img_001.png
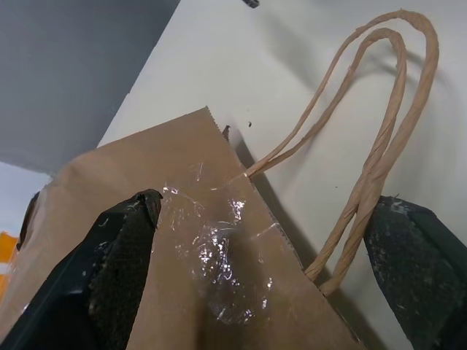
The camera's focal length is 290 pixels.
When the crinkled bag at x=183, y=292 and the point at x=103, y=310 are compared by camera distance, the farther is the crinkled bag at x=183, y=292.
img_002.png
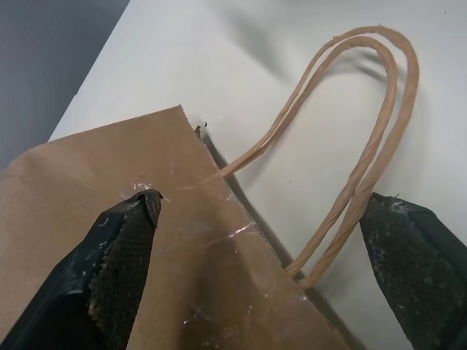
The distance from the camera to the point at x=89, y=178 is 14.2cm.
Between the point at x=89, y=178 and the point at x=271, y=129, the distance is 9.4cm.
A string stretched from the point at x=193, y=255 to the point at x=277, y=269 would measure 3.2cm.
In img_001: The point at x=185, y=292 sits 10.8cm from the camera.
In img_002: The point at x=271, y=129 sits 14.9cm from the camera.
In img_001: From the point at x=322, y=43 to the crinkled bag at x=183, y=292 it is 14.8cm.
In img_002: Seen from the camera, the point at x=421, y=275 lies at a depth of 6.7cm.
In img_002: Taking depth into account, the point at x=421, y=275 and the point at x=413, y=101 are 6.8cm apart.
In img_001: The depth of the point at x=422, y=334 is 6.7cm.
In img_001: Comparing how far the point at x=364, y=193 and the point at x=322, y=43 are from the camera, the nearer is the point at x=364, y=193.
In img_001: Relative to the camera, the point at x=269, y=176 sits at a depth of 15.5cm.
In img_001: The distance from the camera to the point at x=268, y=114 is 17.8cm.
